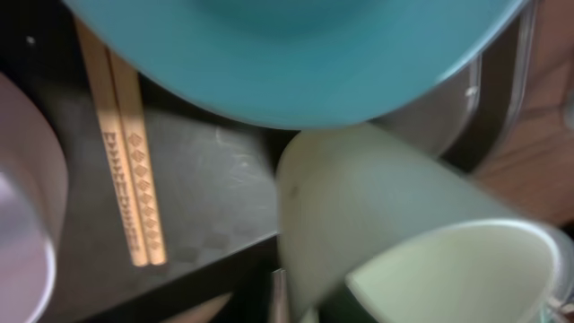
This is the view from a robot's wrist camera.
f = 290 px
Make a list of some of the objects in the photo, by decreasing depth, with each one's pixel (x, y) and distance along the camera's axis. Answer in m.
wooden chopstick: [126, 82], 0.102 m
wooden chopstick: [96, 55], 0.096 m
teal bowl: [274, 64], 0.096 m

